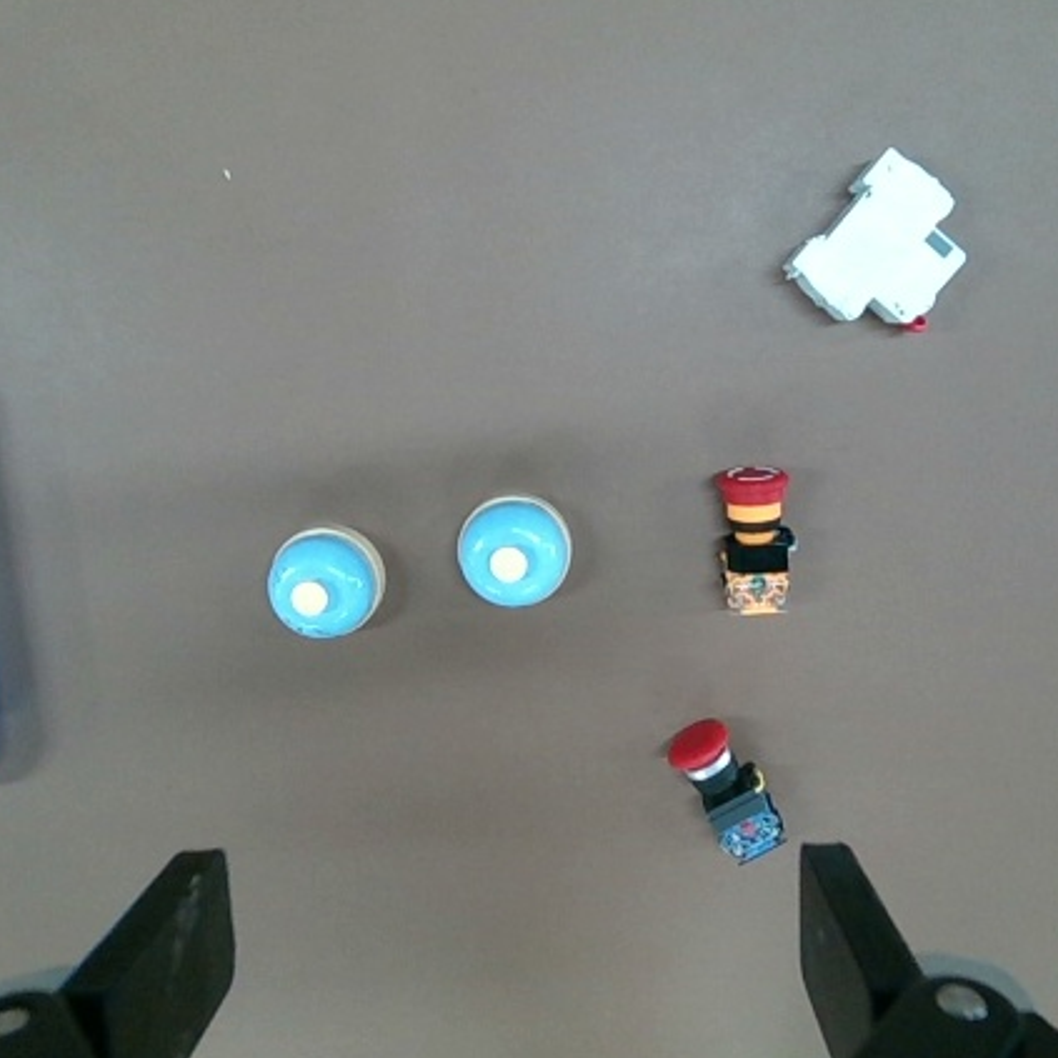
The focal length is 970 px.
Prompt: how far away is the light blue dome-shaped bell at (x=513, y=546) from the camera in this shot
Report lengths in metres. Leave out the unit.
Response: 0.513

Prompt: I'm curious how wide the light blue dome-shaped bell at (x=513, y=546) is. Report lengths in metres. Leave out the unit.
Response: 0.059

